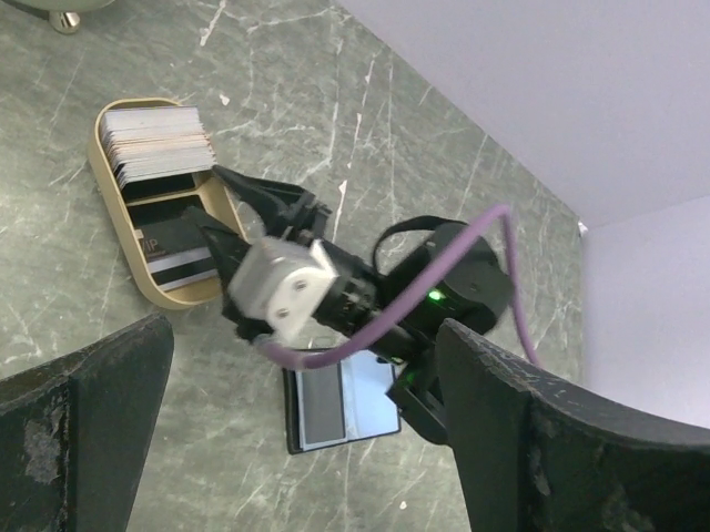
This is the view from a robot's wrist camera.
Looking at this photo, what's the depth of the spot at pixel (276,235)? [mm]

Close to 314 millimeters.

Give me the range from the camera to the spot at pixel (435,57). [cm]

About 76.1 centimeters from the camera.

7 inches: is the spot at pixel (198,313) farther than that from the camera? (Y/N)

Y.

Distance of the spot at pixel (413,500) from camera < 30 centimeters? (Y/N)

N.

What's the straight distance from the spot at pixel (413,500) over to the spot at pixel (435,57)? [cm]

Looks like 63.8 centimeters.

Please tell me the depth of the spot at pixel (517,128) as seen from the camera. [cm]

Around 86.5 centimeters.

